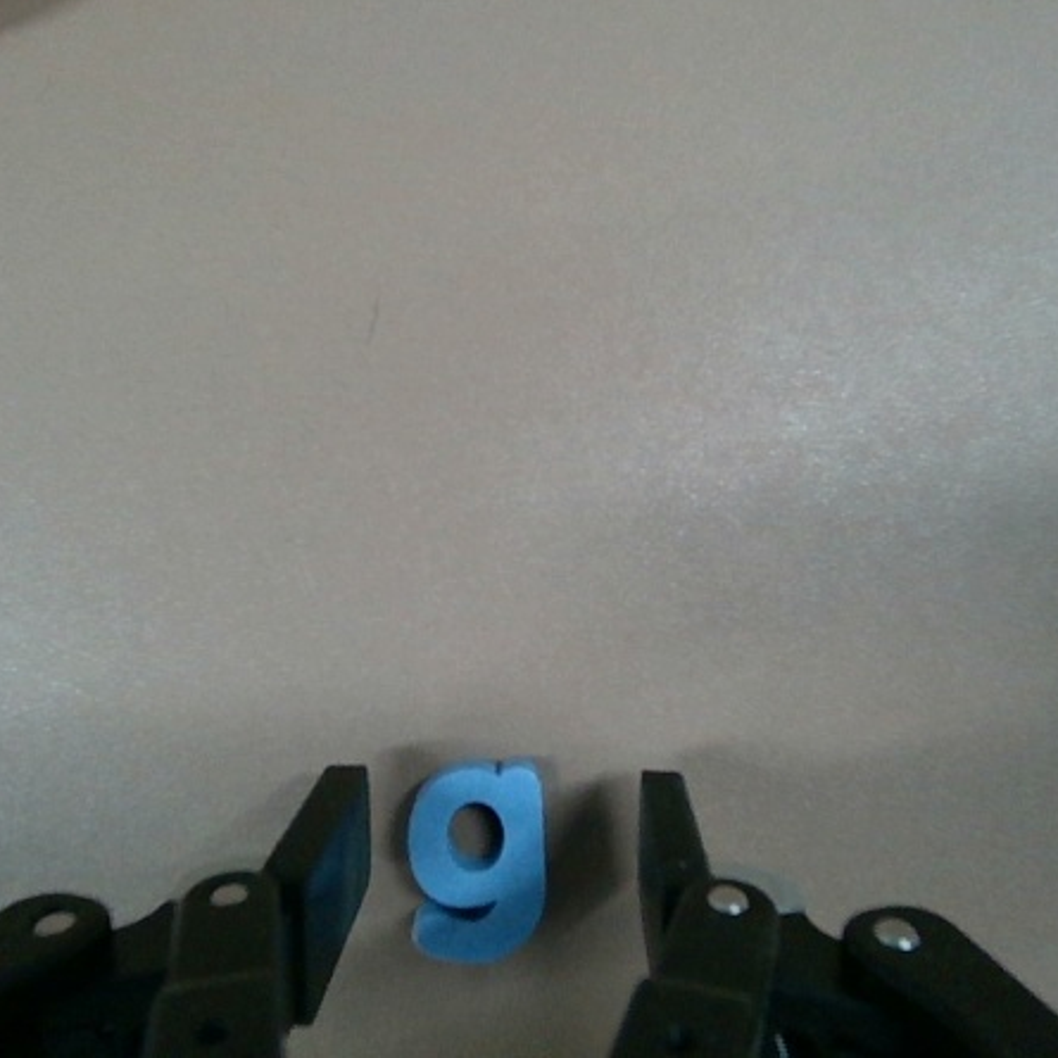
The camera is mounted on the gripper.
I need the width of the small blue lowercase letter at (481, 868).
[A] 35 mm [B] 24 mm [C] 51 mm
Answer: [B] 24 mm
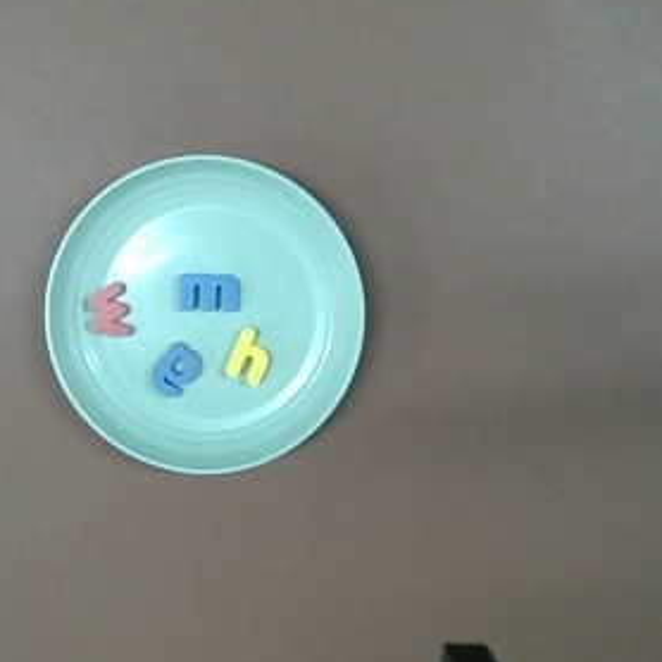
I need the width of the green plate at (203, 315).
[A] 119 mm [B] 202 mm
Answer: [B] 202 mm
